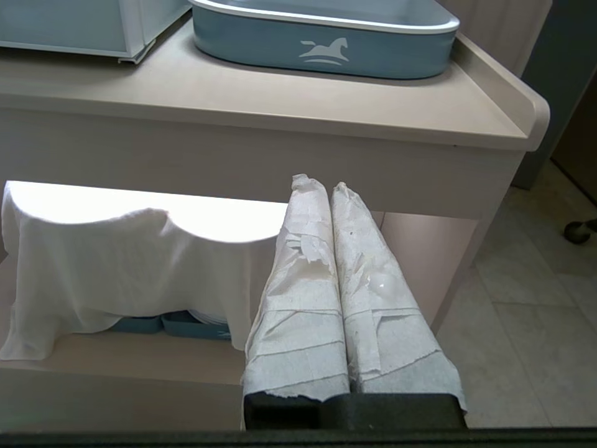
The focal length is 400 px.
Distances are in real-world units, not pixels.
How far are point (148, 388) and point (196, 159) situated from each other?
48.7 centimetres

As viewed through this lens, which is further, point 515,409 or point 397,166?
point 515,409

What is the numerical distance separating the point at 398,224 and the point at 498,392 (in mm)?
756

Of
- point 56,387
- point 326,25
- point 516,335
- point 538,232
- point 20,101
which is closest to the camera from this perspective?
point 20,101

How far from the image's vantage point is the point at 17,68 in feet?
1.307

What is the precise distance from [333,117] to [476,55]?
0.800 ft

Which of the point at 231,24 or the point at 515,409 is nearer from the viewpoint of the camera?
the point at 231,24

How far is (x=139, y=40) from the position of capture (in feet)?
1.390

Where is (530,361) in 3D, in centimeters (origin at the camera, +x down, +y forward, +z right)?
(43.3, 125.2, 72.8)

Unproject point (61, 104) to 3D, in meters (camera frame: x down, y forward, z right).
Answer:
(-0.110, 0.364, -0.219)

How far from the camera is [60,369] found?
0.675 metres

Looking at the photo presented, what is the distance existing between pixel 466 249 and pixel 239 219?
0.333 m

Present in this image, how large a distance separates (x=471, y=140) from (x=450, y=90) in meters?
0.107

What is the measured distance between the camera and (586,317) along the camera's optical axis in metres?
1.405

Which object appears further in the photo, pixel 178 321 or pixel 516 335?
pixel 516 335

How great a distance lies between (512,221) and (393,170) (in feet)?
5.164

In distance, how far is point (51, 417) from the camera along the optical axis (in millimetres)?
773

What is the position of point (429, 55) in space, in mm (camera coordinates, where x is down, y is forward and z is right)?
(-198, 472, 153)

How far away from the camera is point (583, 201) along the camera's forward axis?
1.907 metres

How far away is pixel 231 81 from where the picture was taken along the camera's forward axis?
425mm

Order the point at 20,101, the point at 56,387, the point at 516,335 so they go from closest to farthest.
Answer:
the point at 20,101 → the point at 56,387 → the point at 516,335

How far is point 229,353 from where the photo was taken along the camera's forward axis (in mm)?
725

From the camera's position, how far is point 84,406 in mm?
744
